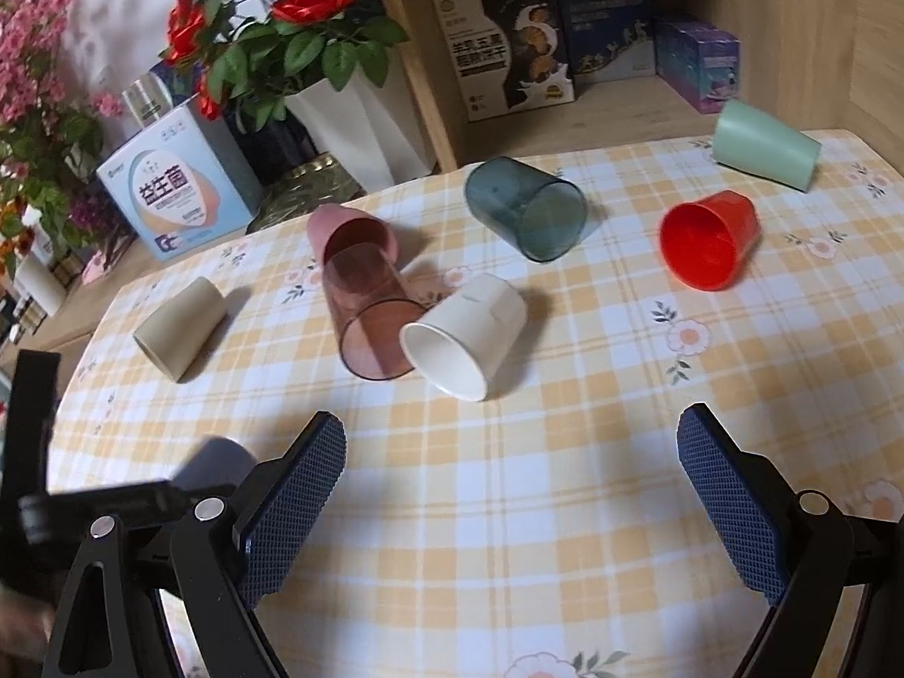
In a horizontally flipped copy of this photo, which side of the beige cup seen at (179, 329) would the red cup seen at (709, 240) be on: left or right? left
Putting the mint cup seen at (752, 141) into the spot the white cup seen at (465, 338) currently occupies means moving it which way in the image, left or right? left
Which half of the photo should I crop off to remove the beige cup seen at (179, 329), left or right? left
Suppose a robot must pull the mint cup seen at (752, 141), not push it, so it ends up further off-centre in the image. Which side of the mint cup seen at (752, 141) should the gripper hold, left or right? right
Where would you grab the red cup seen at (709, 240), its right or left side, to pull it in toward the middle of the image? left
